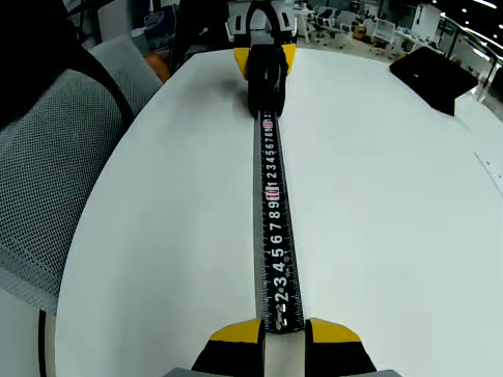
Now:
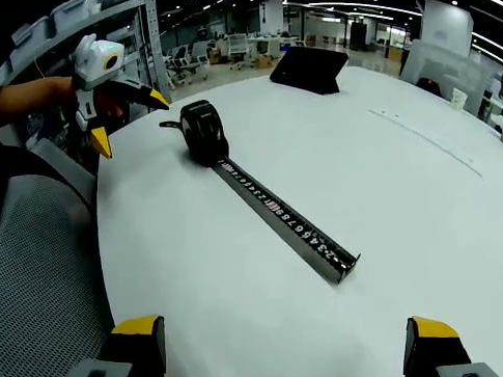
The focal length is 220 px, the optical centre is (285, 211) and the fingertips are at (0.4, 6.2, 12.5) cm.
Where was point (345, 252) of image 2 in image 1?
[299, 308]
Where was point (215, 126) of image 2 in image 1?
[274, 74]
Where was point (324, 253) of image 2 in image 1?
[275, 291]
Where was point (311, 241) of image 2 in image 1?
[275, 265]
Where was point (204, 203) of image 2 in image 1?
[218, 152]
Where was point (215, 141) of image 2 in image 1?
[270, 91]
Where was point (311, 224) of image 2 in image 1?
[292, 243]
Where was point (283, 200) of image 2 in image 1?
[287, 193]
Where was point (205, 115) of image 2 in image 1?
[269, 59]
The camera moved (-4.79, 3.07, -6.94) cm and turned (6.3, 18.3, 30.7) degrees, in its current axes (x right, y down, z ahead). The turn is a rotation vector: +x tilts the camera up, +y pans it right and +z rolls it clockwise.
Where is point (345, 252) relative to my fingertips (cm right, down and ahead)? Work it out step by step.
Same point in image 1: (299, 308)
Lens distortion: small
With the camera's turn undone = (299, 308) rotated by (-6.3, -18.3, -30.7) degrees = (287, 333)
Shift in y = 333 - 252 = 81 px
Pixels from centre = 333 - 211 = 122 px
Depth = (focal length * move down - pixels from centre * move ahead) / shift = (220 * 3.07 - 122 * (-6.94)) / 81 = (675.4 - (-846.68)) / 81 = 1522.08 / 81 = 18.8 cm
Right of the camera: about 5.3 cm
Down from the camera: about 3.7 cm
From the fingertips = (right, down, depth) - fingertips = (5.3, 3.7, 18.8) - (0.4, 6.2, 12.5) = (4.9, -2.5, 6.3) cm
Would closing now pinch that exact spot? no
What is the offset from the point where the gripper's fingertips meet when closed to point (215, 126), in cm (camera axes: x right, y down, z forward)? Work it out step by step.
Same point in image 1: (274, 74)
Lens distortion: significant, but it mostly cancels in the depth
With the camera's turn undone = (274, 74) rotated by (-6.3, -18.3, -30.7) degrees = (137, 135)
Shift in x = 137 - 215 = -78 px
Pixels from centre = 137 - 285 = -148 px
Depth = (focal length * move right - pixels from centre * move ahead) / shift = (220 * (-4.79) - (-148) * (-6.94)) / (-78) = (-1053.8 - 1027.12) / (-78) = -2080.92 / (-78) = 26.7 cm
Right of the camera: about -9.4 cm
Down from the camera: about -11.4 cm
From the fingertips = (right, down, depth) - fingertips = (-9.4, -11.4, 26.7) - (0.4, 6.2, 12.5) = (-9.8, -17.6, 14.2) cm
Would closing now pinch that exact spot? no
